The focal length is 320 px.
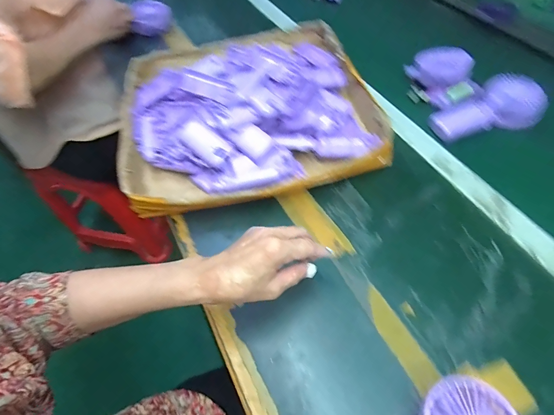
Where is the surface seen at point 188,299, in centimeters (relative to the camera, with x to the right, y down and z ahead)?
(-8.4, 8.7, 30.4)

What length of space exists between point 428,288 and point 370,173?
0.190m

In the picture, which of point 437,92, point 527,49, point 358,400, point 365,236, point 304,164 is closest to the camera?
point 358,400

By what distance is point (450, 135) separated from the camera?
54.7 centimetres

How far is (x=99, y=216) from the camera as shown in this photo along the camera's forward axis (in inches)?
55.43

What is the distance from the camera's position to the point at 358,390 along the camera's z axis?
338mm

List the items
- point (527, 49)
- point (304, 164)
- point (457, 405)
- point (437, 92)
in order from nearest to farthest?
point (457, 405) → point (304, 164) → point (437, 92) → point (527, 49)

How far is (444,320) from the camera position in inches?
14.76

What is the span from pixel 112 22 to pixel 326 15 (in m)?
0.701

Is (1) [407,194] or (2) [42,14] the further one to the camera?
(2) [42,14]

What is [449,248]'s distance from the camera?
43.0 centimetres

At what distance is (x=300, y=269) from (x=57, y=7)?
753 mm

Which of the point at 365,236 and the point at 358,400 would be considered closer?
the point at 358,400

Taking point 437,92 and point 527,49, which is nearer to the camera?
point 437,92

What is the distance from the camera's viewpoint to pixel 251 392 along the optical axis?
34.9 centimetres

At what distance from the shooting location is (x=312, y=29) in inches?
26.10

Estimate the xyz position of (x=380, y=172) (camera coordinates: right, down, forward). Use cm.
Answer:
(16.4, -5.5, 50.6)

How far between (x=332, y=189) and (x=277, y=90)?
0.193 metres

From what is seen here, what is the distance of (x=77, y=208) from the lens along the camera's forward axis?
52.61 inches

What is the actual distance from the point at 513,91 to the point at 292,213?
431 millimetres

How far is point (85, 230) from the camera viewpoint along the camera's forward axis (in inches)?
48.19

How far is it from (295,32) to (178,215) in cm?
46.8

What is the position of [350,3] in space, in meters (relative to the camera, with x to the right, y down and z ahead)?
(0.248, -0.690, 1.085)
